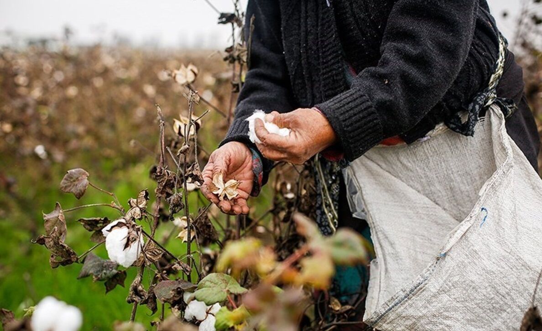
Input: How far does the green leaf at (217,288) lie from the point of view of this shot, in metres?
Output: About 1.146 m
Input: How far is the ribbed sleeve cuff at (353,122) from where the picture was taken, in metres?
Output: About 1.248 m
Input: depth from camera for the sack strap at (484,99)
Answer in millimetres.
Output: About 1374 mm
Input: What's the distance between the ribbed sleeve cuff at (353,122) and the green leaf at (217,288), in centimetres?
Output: About 32.9 cm
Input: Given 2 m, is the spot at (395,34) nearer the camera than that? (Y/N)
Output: Y
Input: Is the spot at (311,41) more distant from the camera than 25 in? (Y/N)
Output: Y
